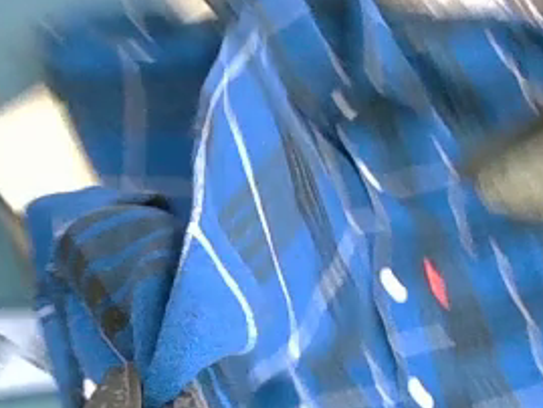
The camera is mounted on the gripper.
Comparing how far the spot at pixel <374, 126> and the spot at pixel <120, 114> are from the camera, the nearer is the spot at pixel <120, 114>.
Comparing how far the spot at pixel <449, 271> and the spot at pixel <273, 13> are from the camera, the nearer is the spot at pixel <273, 13>.
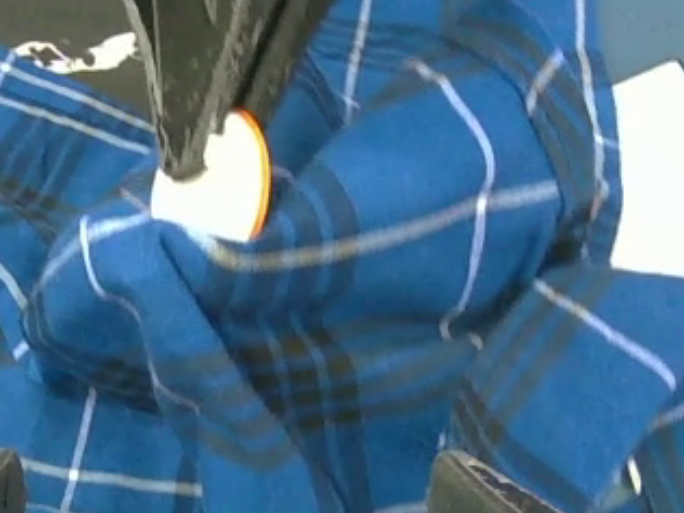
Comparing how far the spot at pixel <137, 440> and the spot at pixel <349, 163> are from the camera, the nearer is the spot at pixel <349, 163>.
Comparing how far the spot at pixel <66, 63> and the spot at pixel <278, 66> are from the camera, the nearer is the spot at pixel <278, 66>.
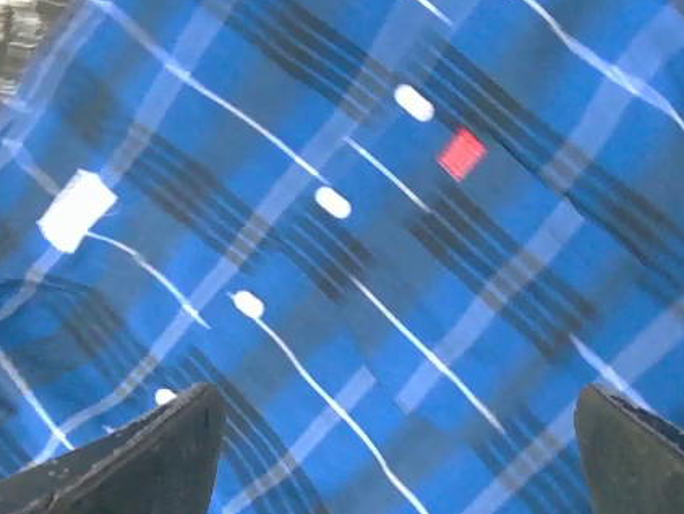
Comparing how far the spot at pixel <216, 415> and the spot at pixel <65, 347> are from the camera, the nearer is the spot at pixel <216, 415>.
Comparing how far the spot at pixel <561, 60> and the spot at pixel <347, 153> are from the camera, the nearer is the spot at pixel <561, 60>.
